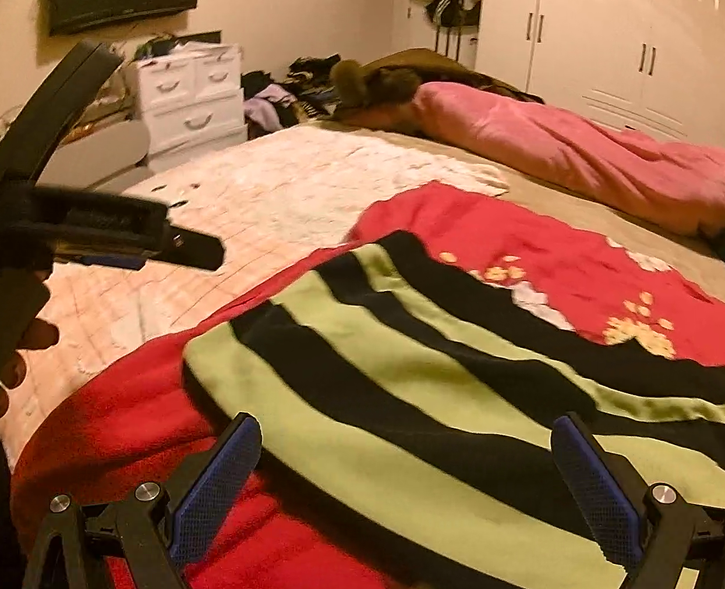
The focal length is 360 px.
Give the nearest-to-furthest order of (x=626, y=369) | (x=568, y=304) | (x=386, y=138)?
(x=626, y=369)
(x=568, y=304)
(x=386, y=138)

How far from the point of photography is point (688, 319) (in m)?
0.303

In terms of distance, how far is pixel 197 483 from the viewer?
0.072m

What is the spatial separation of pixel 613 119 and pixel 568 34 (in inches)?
26.71

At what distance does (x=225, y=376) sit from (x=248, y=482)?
0.071m

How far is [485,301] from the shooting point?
30.0cm

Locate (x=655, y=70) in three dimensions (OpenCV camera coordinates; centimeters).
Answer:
(186.1, -156.9, 141.5)

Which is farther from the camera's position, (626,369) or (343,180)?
(343,180)

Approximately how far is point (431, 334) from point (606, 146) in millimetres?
719

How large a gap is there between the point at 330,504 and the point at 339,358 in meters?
0.092

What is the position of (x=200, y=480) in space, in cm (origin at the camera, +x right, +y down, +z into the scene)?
(-4.2, 4.5, 7.4)

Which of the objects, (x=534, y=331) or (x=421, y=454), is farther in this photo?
(x=534, y=331)

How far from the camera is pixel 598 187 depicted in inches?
24.21

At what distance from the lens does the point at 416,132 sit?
97.1 cm

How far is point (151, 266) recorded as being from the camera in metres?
0.392

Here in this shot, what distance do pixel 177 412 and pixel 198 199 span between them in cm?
44.2

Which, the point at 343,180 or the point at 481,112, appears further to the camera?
the point at 481,112

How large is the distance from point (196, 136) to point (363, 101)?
0.875m

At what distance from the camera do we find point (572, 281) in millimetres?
356

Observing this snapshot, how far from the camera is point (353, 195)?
1.804 ft

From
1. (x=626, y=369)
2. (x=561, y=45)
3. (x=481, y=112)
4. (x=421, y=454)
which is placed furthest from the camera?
(x=561, y=45)

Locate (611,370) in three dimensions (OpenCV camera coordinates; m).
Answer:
(0.197, 0.058, 0.230)

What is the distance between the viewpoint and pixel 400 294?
29.3 centimetres
